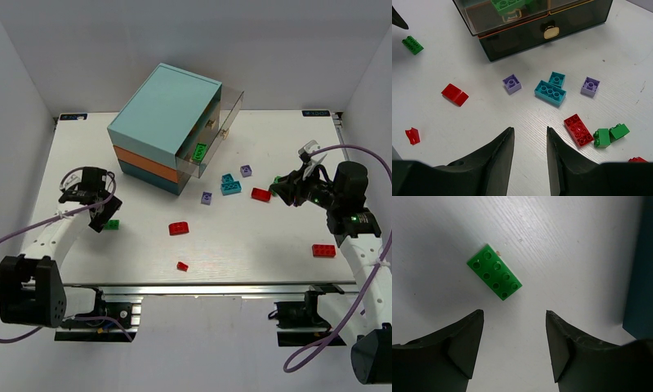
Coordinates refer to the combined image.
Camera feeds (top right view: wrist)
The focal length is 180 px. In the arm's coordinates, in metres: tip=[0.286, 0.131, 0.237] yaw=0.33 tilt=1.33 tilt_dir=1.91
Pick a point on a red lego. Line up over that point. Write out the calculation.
Red lego: pixel (578, 129)
Going straight down, the gripper lands at: (541, 168)
Error right in the image ≈ 0.074 m
Error up in the image ≈ 0.070 m
Image right, in the arm's axes = (cos(yaw), sin(yaw)) = (cos(0.33), sin(0.33)) = (0.946, 0.324)
Image up, in the arm's axes = (-sin(yaw), cos(yaw)) = (-0.324, 0.946)
Move = error right × image right + error up × image up = 0.074 × (0.946, 0.324) + 0.070 × (-0.324, 0.946) = (0.047, 0.090) m
Target = tip + move = (0.286, 0.131) + (0.047, 0.090) = (0.333, 0.221) m
Distance to move = √(0.047² + 0.090²) = 0.102 m
Already lined up (within 0.02 m)? 0.102 ≥ 0.02, so no
